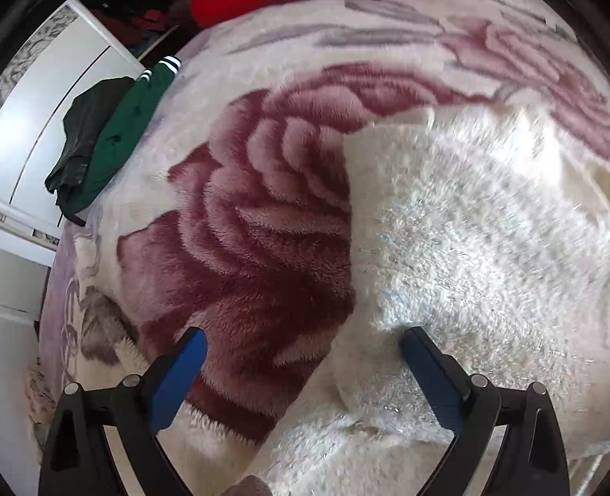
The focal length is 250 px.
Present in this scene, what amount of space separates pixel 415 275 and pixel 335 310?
0.063 metres

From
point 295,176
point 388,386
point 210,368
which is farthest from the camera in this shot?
point 295,176

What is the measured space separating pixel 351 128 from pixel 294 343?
18.8 cm

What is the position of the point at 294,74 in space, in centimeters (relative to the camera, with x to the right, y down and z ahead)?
(-1.3, -22.5, 25.9)

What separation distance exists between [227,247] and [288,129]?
0.423 feet

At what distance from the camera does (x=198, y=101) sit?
0.305 metres

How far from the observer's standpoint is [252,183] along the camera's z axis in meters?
0.207

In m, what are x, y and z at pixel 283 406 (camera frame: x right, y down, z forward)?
(-0.014, 0.108, 0.141)

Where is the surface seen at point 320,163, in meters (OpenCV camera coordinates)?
(0.013, -0.071, 0.198)

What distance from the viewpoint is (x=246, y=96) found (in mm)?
265

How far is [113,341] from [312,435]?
20.5 cm

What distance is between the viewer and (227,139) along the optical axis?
0.240 meters

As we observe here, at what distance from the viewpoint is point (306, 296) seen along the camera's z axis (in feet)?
0.538

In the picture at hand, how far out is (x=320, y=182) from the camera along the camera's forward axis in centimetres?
19.2

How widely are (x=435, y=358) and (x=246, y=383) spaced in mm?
130

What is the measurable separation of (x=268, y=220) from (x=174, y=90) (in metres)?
0.423

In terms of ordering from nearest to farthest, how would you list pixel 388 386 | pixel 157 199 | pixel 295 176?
1. pixel 388 386
2. pixel 295 176
3. pixel 157 199

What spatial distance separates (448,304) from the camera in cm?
10.5

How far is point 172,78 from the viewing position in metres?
0.402

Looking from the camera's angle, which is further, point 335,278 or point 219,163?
point 219,163

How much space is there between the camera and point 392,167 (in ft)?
0.418

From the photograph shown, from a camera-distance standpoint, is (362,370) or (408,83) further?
(408,83)

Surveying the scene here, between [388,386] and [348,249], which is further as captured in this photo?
[348,249]
